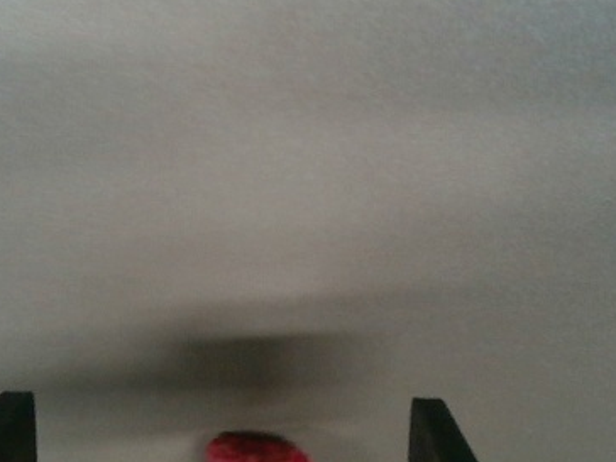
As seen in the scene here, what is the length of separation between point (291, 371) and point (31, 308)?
0.246 ft

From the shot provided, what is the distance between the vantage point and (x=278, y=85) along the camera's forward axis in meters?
0.163

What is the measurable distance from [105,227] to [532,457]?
14.3 cm

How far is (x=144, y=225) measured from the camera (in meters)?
0.173

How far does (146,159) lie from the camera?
167 mm

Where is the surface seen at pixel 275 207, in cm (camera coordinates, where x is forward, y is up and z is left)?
(17.3, 0.6, 0.9)

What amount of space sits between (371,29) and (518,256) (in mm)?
74

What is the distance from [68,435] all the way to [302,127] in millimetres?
113

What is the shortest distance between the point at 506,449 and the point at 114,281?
0.126 m

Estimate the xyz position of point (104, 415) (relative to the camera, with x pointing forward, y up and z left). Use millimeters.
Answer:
(190, -54, 59)

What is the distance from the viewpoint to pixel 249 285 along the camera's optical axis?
0.592 ft

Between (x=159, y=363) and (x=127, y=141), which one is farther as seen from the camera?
(x=159, y=363)

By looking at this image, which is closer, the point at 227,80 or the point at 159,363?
the point at 227,80

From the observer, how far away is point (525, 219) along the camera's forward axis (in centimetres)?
18.0

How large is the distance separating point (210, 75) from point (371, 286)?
0.072 m

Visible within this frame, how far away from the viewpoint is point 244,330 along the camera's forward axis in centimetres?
18.5

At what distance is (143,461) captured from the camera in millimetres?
196

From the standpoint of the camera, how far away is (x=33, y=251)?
6.80 inches

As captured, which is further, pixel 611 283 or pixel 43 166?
pixel 611 283

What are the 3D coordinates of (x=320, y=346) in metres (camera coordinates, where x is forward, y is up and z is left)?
(0.188, -0.032, -0.003)

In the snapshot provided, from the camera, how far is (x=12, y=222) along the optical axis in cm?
17.0
